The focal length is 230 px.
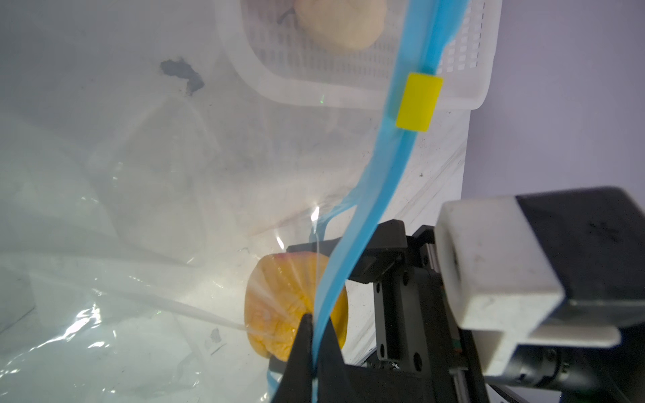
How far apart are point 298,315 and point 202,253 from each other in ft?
0.517

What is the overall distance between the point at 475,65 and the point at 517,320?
345 millimetres

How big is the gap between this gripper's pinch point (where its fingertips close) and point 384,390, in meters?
0.042

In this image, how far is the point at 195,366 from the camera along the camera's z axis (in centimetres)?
23.8

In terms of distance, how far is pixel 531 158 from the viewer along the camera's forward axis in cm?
49.9

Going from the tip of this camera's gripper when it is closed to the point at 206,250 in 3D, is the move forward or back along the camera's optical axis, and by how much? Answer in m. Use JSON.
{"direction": "forward", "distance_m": 0.131}

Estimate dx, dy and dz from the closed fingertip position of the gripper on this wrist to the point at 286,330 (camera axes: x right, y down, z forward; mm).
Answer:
(-14, 9, 15)

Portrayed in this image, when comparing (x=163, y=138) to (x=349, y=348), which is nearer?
(x=163, y=138)

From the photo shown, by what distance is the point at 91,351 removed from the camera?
185mm

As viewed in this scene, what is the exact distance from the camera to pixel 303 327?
0.273 feet

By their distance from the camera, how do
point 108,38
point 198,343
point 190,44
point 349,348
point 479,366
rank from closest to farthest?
1. point 479,366
2. point 108,38
3. point 190,44
4. point 198,343
5. point 349,348

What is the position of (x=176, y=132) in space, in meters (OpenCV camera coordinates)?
(-0.120, -0.053, 0.194)

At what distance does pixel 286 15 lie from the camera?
8.91 inches

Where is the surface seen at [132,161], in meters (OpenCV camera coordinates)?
(-0.147, -0.028, 0.180)

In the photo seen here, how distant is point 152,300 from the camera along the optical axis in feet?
0.672

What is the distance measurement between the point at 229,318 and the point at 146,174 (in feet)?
0.541

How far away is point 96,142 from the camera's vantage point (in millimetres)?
166

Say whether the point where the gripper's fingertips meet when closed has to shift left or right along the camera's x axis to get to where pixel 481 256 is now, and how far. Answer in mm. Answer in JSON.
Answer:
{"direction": "right", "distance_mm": 44}

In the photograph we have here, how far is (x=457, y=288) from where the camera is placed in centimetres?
6.6

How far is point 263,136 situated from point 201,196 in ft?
0.273

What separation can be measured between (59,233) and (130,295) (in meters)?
0.067

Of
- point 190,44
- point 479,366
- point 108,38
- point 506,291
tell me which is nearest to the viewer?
point 506,291

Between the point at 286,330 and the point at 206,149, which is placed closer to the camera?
the point at 286,330

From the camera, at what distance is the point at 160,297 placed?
208 millimetres

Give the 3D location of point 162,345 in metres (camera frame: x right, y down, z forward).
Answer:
(-0.148, 0.131, 0.215)

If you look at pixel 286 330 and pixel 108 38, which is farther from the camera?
pixel 108 38

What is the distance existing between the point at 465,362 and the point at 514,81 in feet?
2.039
